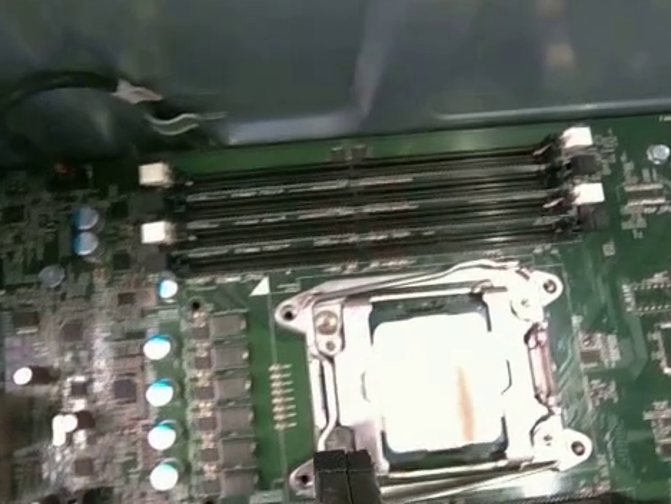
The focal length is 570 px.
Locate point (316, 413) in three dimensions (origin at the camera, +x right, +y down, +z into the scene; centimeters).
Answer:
(-0.6, 5.4, 19.0)

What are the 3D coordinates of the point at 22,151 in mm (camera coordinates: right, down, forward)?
(-97, -31, 171)

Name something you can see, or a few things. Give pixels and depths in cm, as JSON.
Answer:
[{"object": "cpu", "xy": [442, 384], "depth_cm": 19.0}]

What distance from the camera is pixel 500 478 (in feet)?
0.630

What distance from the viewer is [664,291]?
8.32 inches

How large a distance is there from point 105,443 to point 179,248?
2.74 inches

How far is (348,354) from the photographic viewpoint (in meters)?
0.192

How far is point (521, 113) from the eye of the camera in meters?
0.214

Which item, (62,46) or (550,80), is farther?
(550,80)

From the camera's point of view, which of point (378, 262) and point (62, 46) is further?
point (378, 262)

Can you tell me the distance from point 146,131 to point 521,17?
122mm

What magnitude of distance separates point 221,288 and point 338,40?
0.305 ft

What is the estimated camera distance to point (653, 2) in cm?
15.2

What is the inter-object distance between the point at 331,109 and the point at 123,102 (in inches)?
2.71

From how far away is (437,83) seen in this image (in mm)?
184

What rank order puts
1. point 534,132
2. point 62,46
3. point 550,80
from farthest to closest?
point 534,132
point 550,80
point 62,46

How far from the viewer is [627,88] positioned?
0.669 feet

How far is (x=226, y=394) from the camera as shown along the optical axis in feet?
0.609
